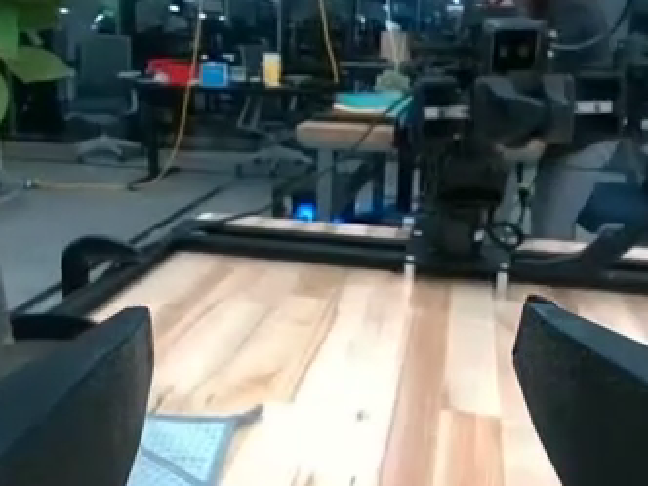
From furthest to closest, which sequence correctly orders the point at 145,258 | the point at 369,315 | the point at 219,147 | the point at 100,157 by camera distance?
the point at 100,157
the point at 219,147
the point at 145,258
the point at 369,315

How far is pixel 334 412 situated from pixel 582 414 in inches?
17.00

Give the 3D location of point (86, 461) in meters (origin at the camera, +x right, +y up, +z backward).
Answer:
(-0.030, -0.027, -0.077)

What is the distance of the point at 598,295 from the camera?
754mm

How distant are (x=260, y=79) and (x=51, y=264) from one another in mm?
1817

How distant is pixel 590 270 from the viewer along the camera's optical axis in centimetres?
77.6

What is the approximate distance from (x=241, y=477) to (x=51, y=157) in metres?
5.477

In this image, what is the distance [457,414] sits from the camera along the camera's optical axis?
0.513m

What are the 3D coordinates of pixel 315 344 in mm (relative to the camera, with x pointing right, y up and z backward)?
(-10, -98, -617)

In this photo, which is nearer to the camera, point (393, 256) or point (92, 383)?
point (92, 383)

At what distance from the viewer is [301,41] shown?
14.825 ft

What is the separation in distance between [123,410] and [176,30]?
512.9 centimetres

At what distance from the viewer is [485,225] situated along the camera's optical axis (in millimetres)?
782

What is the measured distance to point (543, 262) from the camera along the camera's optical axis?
0.784 metres

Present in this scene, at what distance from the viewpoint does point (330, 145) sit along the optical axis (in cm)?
213.7

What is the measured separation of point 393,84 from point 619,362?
2.932 m

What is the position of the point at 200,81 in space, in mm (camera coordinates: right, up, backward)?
(-833, 1083, -4138)

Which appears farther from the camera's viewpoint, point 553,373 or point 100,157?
point 100,157

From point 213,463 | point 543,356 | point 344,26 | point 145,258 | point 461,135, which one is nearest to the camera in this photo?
point 543,356

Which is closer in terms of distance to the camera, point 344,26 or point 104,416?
point 104,416

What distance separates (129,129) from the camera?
507.5 centimetres

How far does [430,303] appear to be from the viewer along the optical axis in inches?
28.51

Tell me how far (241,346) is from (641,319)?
16.72 inches
